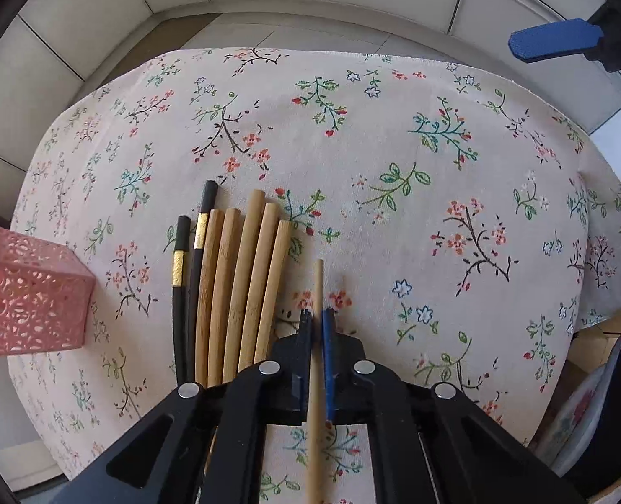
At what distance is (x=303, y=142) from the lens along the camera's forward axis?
0.474ft

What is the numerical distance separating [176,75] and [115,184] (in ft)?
0.377

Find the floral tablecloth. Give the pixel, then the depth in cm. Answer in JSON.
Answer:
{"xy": [403, 169], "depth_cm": 13.4}

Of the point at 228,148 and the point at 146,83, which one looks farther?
the point at 146,83

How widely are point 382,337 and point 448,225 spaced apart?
2.76 inches

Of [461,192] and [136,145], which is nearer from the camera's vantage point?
[461,192]

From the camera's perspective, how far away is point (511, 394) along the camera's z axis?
4.05 inches

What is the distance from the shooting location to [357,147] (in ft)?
0.458

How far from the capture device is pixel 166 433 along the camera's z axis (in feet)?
0.163

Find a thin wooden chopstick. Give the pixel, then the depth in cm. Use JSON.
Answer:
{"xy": [317, 286], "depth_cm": 12.5}

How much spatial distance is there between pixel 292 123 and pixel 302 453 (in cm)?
19.7

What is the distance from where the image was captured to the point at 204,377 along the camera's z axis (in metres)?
0.124

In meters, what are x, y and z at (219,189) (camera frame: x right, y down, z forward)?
(-0.055, -0.038, 0.146)

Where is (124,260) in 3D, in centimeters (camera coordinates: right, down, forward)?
(-13.0, 0.5, 14.7)

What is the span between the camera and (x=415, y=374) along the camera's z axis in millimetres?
115

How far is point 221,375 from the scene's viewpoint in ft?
0.405

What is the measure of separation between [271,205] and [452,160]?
110 mm

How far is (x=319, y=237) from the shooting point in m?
0.134

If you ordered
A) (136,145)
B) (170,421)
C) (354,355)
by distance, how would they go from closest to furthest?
1. (170,421)
2. (354,355)
3. (136,145)

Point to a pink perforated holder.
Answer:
(34,299)
